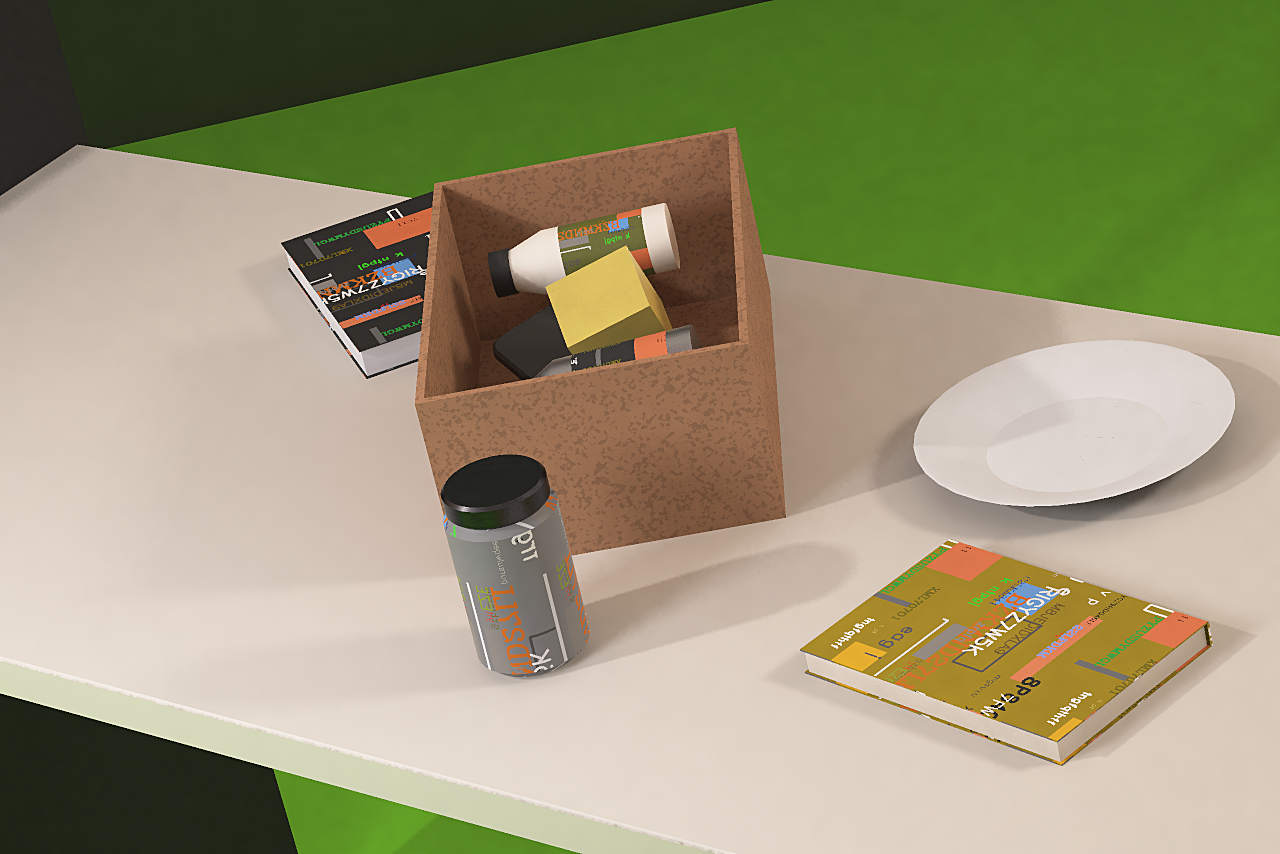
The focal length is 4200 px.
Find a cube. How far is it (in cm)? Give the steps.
Position in the image: (607, 303)
Edges: (558, 322), (651, 286)
Size in the image = √((651 - 558)² + (322 - 286)²) = 100 px
Real size ≈ 6.1 cm
Distance from the camera = focal length · real size / size in the image = 4200 · 6.1 / 100 = 256.2 cm
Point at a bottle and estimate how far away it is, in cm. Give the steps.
Position in the image: (586, 248)
Edges: (490, 274), (674, 235)
Size in the image = √((674 - 490)² + (274 - 235)²) = 188 px
Real size ≈ 12.1 cm
Distance from the camera = focal length · real size / size in the image = 4200 · 12.1 / 188 = 270.3 cm
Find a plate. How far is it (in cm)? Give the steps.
Position in the image: (1074, 423)
Edges: (916, 456), (1232, 389)
Size in the image = √((1232 - 916)² + (456 - 389)²) = 323 px
Real size ≈ 19.2 cm
Distance from the camera = focal length · real size / size in the image = 4200 · 19.2 / 323 = 249.7 cm
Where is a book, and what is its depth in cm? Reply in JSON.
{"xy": [1007, 650], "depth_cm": 230.3}
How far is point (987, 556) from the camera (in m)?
2.393
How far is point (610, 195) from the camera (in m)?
2.732
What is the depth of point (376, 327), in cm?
279.0
